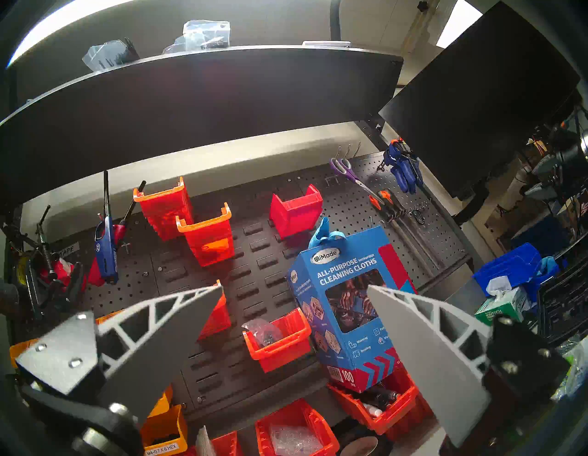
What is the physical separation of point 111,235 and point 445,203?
48.03 inches

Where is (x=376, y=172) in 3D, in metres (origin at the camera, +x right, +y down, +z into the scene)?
(0.310, -0.211, 0.813)

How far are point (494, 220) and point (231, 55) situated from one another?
1.23 meters

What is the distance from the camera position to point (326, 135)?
1046 millimetres

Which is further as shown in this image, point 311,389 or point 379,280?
point 311,389

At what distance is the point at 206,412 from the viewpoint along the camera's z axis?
1.282 feet

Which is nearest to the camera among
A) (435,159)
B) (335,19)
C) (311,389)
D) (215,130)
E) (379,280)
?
(379,280)

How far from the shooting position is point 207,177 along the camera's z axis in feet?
2.64

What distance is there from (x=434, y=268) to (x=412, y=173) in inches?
11.93

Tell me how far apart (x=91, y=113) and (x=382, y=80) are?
36.84 inches

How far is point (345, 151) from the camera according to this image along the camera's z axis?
3.335 ft

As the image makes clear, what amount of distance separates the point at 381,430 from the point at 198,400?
348 millimetres

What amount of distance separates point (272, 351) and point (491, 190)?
3.459 ft

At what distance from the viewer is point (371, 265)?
39.6cm

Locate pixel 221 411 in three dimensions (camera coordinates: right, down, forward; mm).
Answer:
(-145, 368, 398)

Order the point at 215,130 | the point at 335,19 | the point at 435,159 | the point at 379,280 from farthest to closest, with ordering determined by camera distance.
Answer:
the point at 335,19 → the point at 215,130 → the point at 435,159 → the point at 379,280

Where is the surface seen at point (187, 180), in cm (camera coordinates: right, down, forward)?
(-38.1, -17.6, 78.3)

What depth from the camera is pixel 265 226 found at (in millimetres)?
624

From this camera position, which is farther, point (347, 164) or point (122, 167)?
point (122, 167)

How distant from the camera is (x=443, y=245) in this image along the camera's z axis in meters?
0.71

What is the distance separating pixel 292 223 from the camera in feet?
1.80

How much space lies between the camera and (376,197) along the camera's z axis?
655mm

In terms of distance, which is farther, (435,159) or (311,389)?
(435,159)
